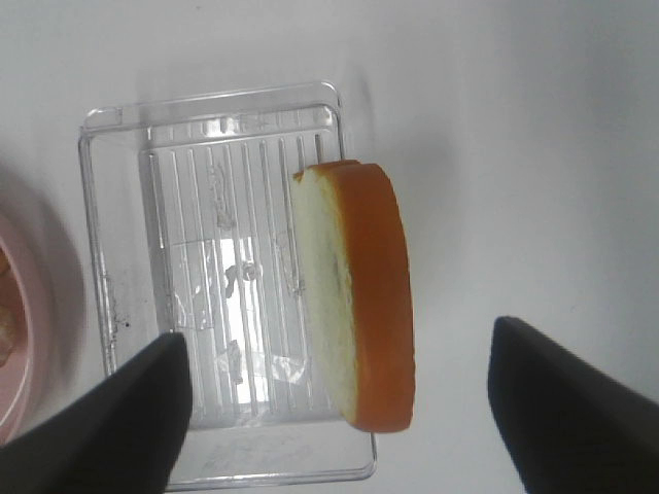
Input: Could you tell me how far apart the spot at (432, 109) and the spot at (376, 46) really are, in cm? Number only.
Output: 4.8
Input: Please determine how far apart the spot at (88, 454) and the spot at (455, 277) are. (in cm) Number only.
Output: 24.7
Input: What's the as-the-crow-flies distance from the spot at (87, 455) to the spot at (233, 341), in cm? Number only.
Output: 23.9
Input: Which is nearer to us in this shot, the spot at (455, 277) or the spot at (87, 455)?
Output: spot at (87, 455)
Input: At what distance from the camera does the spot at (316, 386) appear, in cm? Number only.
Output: 30.6
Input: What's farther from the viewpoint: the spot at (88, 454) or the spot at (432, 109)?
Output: spot at (432, 109)
